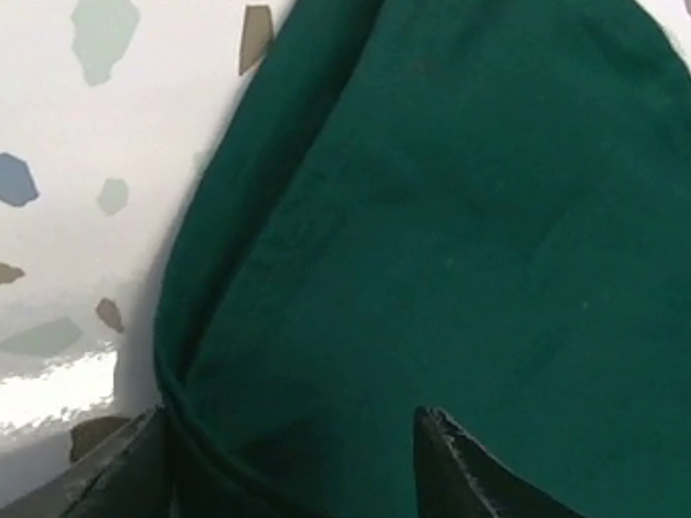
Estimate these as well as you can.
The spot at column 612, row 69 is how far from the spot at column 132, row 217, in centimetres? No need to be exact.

About 15 cm.

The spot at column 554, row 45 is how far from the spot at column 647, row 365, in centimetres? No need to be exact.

About 9 cm.

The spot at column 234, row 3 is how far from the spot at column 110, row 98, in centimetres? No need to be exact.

About 4 cm.

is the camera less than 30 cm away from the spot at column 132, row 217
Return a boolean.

True

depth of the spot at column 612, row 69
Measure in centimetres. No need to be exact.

About 23 cm.

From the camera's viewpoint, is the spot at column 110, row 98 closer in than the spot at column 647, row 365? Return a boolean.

True

